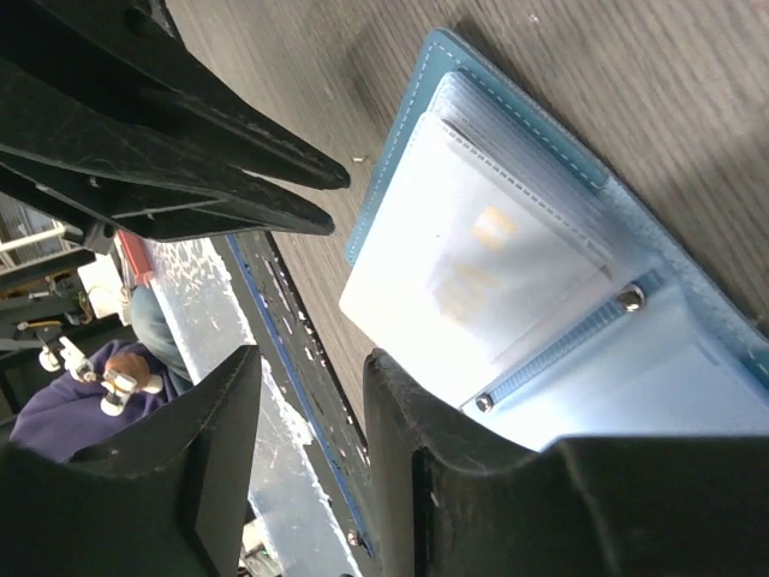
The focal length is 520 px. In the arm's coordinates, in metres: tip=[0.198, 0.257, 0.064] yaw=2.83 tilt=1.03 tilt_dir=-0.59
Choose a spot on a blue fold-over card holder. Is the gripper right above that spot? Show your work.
Blue fold-over card holder: pixel (674, 369)
Spot straight below the gripper: (417, 311)
Error right in the picture ≈ 0.069 m
Error up in the picture ≈ 0.028 m, after correcting for the viewing angle (in raw pixels, the point is below the landing spot)
Picture right, in the arm's axes = (cos(yaw), sin(yaw)) = (cos(2.83), sin(2.83)) = (-0.952, 0.307)
Picture up, in the arm's axes = (-sin(yaw), cos(yaw)) = (-0.307, -0.952)
Move = error right * picture right + error up * picture up = 0.069 * (-0.952, 0.307) + 0.028 * (-0.307, -0.952) = (-0.074, -0.005) m
New position = tip + move = (0.198, 0.257) + (-0.074, -0.005) = (0.124, 0.252) m
Distance to move = sqrt((-0.074)^2 + (-0.005)^2) = 0.074 m
Lined up (within 0.02 m)? 0.074 >= 0.02, so no
